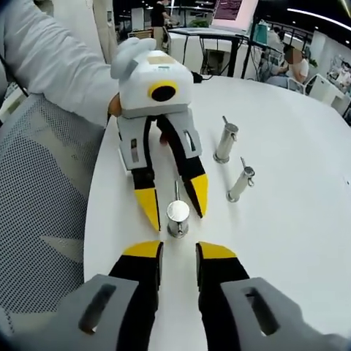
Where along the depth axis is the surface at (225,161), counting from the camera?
23.6 centimeters.
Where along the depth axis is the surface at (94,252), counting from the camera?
15.8 centimeters.
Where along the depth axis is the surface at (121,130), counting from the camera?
15.6 centimeters.
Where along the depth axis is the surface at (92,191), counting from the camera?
20.7 centimeters.
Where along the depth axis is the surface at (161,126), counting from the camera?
18.3 centimeters.
